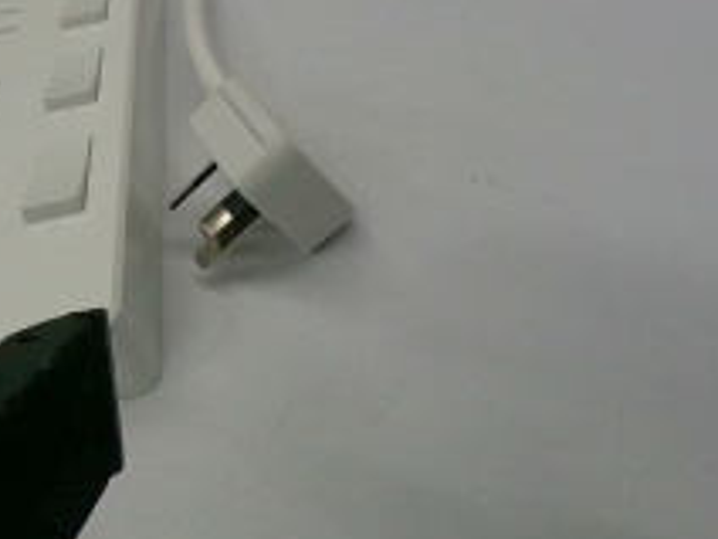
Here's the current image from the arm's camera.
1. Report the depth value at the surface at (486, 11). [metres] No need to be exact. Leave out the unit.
0.25
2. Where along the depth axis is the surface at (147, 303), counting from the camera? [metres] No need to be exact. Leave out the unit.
0.16
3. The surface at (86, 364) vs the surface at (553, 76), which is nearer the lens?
surface at (86, 364)
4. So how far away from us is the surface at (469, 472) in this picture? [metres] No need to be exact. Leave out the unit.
0.14
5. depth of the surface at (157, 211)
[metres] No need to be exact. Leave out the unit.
0.19
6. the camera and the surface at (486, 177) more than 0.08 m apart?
yes
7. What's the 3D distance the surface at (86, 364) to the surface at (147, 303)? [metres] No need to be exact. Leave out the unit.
0.08
